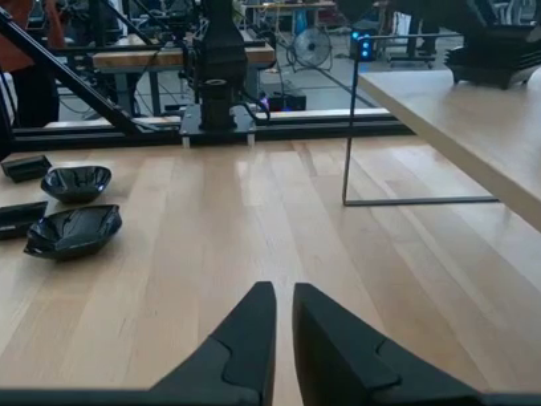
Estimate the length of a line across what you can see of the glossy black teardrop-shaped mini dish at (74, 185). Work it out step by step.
Physical span ≈ 8.5 cm
Edges: (41, 184), (108, 184)
Apparent span = 108 − 41 = 67 px
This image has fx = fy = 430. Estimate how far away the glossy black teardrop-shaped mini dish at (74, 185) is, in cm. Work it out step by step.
Depth = focal length × physical span / apparent span = 430 × 8.5 / 67 = 54.6 cm
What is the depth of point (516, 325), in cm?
33.6
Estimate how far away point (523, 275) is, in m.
0.393
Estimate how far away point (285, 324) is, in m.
0.346
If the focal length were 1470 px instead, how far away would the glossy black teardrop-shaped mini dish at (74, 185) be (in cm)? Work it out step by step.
Depth = focal length × physical span / apparent span = 1470 × 8.5 / 67 = 186.5 cm
